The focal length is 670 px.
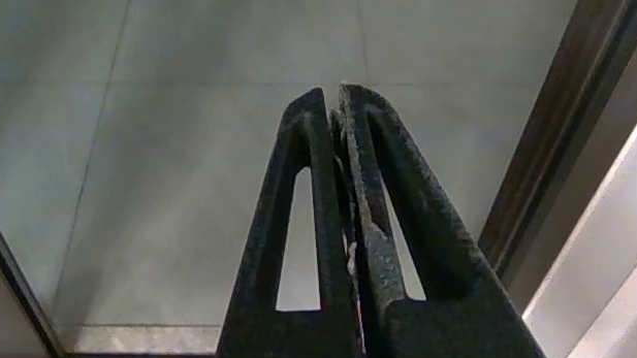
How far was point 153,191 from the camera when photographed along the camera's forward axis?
4.159 ft

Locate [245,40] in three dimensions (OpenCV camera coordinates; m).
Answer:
(-0.173, -0.324, 1.528)

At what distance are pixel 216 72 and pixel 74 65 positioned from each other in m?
0.319

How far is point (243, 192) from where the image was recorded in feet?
4.187

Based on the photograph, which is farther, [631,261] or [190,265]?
[190,265]

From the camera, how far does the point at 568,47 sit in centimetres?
59.0

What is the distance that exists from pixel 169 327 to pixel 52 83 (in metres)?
0.646

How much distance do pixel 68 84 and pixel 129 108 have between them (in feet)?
0.518

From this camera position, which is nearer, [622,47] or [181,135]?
[622,47]

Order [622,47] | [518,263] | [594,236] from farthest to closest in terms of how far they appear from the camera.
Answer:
[518,263] → [594,236] → [622,47]

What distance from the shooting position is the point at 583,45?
1.882 feet

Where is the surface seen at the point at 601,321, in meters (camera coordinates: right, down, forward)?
(0.259, 0.130, 0.636)

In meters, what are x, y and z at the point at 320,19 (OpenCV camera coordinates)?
(0.003, -0.387, 1.584)

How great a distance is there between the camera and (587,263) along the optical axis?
64.9 cm

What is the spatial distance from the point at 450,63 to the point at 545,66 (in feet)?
0.700

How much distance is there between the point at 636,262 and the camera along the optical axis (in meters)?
0.573

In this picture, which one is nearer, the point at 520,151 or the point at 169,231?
the point at 520,151

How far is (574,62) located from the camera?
59.1 centimetres

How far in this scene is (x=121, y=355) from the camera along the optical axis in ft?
3.480

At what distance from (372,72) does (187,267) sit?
61.4 cm

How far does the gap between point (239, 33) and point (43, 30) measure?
1.509 ft

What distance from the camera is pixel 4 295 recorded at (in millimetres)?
836

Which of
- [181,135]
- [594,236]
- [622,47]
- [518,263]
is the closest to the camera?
[622,47]
